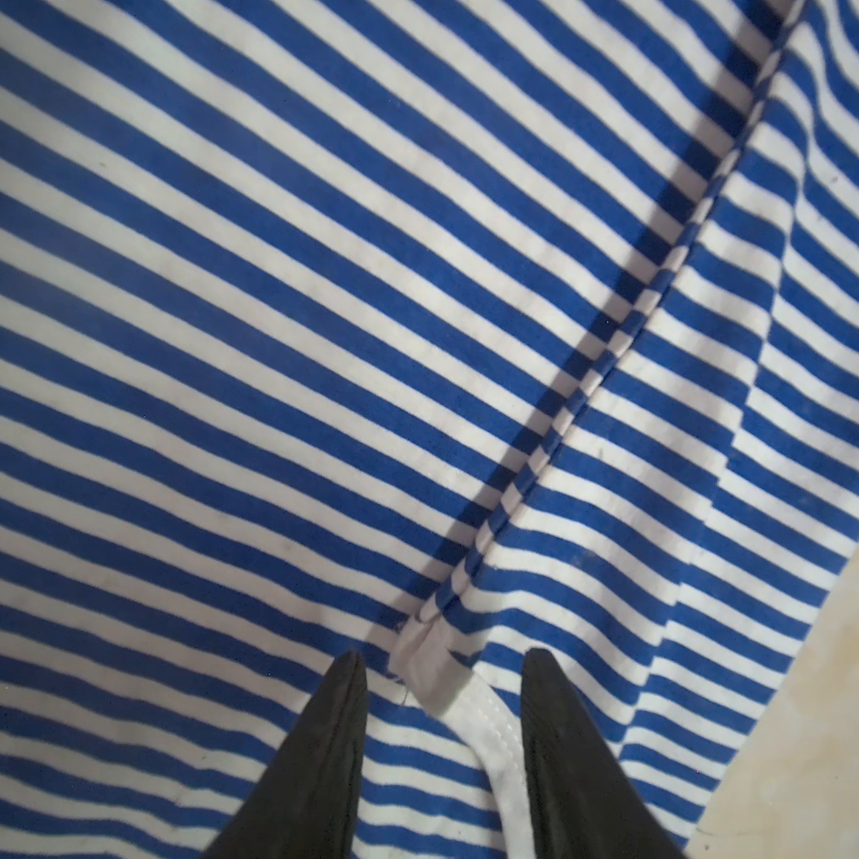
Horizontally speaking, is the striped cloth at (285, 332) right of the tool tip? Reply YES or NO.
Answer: NO
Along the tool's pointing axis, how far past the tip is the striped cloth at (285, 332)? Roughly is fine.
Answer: 0.03 m
